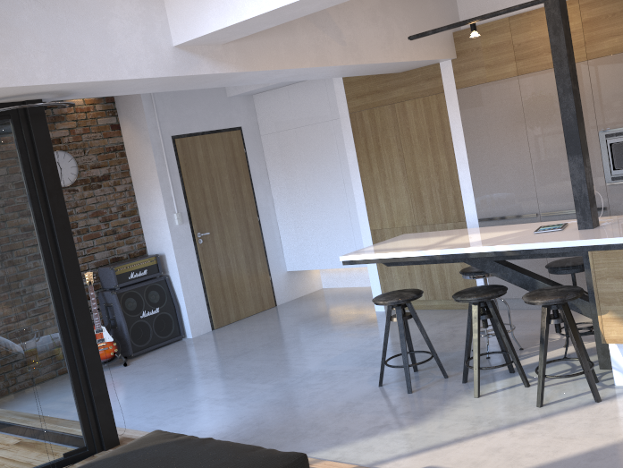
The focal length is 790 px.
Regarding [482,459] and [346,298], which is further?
[346,298]

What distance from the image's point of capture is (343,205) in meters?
8.71

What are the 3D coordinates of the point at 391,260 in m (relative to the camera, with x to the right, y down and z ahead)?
(0.56, 0.19, 5.47)

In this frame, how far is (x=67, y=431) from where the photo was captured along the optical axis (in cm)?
462

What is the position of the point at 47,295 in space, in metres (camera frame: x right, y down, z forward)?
(-1.49, 0.35, 4.57)

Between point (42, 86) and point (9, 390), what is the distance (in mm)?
1688

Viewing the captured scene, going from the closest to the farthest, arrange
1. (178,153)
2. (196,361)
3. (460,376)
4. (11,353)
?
1. (11,353)
2. (460,376)
3. (196,361)
4. (178,153)

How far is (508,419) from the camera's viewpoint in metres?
4.45

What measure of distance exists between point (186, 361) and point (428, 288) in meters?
2.37

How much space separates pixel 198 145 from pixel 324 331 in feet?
8.46

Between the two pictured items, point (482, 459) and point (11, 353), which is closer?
point (482, 459)

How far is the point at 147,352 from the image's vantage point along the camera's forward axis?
819cm

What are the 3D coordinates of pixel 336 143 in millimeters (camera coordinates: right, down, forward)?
(274, -979, 8604)

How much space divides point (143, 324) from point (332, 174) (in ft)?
8.42

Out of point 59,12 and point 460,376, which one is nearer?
point 59,12

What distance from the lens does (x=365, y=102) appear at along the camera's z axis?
7.55 metres

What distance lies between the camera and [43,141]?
4.53 m

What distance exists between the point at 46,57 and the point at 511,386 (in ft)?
10.9

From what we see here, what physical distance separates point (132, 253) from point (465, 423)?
4.97 meters

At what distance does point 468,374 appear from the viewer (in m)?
5.39

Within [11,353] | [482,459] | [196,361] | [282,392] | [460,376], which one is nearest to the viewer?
[482,459]

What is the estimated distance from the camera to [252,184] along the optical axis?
9.22 metres

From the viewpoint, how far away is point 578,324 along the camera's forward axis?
5.53 meters
